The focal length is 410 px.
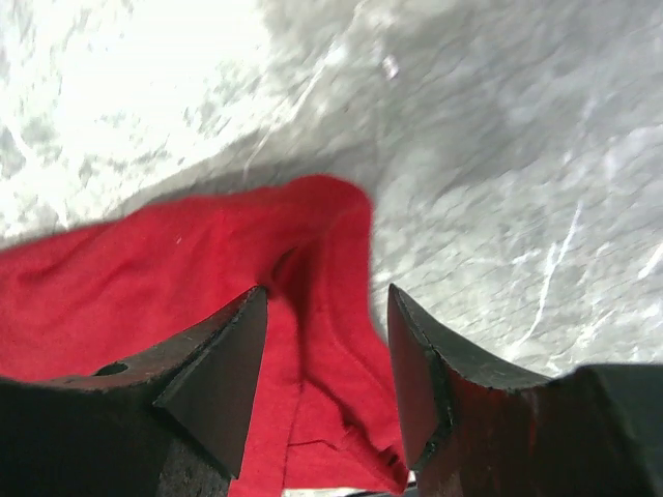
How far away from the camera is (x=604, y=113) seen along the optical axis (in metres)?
0.153

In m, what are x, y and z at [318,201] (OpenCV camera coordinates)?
(-0.009, -0.019, 0.173)

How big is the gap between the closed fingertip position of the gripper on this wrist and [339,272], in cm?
4.6

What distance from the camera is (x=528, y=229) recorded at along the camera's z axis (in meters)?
0.182

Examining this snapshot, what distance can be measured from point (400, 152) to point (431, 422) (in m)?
0.115

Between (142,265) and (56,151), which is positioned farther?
(142,265)

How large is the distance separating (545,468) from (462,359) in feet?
0.137

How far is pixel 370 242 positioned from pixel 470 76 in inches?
3.18

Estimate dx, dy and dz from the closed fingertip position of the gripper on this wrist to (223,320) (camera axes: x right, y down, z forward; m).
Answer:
(-0.026, 0.001, -0.042)

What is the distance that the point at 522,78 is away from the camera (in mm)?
147

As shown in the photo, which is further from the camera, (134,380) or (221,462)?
(221,462)

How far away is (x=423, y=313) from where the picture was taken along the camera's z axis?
0.375 feet

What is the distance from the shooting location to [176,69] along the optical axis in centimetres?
15.1

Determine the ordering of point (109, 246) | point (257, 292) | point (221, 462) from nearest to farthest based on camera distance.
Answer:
point (221, 462) < point (257, 292) < point (109, 246)

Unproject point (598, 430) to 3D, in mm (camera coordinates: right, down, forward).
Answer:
(21, 15, 32)

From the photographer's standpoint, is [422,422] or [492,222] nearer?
[422,422]

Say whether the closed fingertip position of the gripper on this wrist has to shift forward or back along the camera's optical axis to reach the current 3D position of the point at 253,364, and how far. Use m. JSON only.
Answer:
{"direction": "back", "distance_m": 0.023}

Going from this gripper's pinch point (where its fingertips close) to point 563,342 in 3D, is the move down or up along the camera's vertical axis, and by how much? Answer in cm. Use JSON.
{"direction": "down", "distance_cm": 3.4}

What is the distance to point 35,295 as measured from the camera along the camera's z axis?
20.1cm

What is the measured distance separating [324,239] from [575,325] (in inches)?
5.56

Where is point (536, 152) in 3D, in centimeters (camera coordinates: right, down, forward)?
(7.9, -3.8, 16.2)

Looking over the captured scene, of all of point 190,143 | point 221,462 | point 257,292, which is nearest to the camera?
point 221,462

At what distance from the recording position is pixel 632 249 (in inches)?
7.29

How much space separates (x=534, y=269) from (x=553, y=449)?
172 mm

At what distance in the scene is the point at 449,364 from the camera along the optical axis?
78 millimetres

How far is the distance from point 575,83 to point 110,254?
20.8 centimetres

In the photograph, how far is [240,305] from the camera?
0.121 meters
